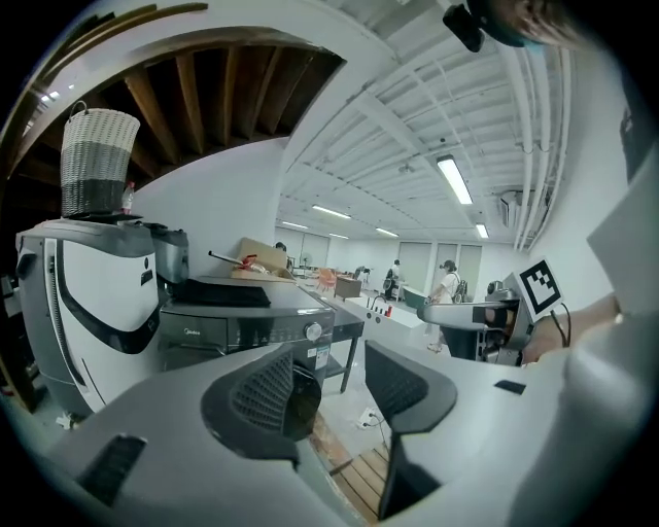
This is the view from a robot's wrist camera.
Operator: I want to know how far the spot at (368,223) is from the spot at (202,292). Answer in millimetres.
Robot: 5319 millimetres
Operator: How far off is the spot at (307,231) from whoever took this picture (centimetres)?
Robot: 595.7 centimetres
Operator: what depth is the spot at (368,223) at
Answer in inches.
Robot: 205.8 inches
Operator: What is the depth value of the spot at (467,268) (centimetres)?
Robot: 411.0 centimetres
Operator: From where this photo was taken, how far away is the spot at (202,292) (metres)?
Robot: 0.487 metres
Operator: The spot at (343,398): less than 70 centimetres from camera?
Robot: no
